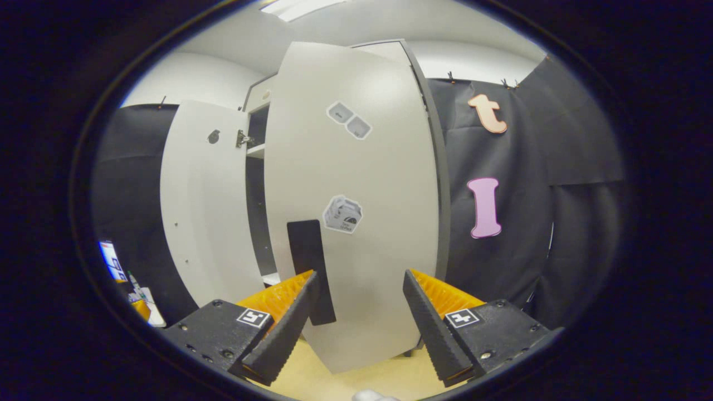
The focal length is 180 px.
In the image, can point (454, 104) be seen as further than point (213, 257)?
Yes

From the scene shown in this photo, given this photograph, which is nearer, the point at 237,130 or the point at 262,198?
the point at 237,130

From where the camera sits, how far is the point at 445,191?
270mm

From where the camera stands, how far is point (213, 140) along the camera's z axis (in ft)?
1.029

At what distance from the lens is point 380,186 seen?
0.868 ft

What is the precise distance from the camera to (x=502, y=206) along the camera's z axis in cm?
64.9

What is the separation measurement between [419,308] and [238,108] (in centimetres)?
66.3

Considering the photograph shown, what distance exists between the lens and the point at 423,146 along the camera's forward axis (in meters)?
0.267

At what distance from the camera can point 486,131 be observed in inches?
25.73

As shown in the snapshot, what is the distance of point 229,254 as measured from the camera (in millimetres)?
363

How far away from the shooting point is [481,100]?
627mm

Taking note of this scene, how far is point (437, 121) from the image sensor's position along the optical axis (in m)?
0.261

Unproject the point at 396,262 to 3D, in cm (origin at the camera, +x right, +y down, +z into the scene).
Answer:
(6.3, 10.7, 27.2)

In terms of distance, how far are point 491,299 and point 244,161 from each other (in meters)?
1.354

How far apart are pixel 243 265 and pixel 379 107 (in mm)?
543

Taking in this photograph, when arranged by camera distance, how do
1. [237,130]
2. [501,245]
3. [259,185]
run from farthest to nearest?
1. [501,245]
2. [259,185]
3. [237,130]

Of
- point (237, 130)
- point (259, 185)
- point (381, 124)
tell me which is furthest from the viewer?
point (259, 185)

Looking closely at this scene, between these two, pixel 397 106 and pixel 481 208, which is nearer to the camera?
pixel 397 106

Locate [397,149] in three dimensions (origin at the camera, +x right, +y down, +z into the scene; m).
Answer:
(0.063, -0.100, 0.266)

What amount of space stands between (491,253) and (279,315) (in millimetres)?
951

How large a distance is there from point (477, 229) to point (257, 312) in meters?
0.895

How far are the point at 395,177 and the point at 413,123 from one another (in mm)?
115

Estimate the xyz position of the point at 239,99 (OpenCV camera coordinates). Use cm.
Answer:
(-39.3, -39.4, 38.7)
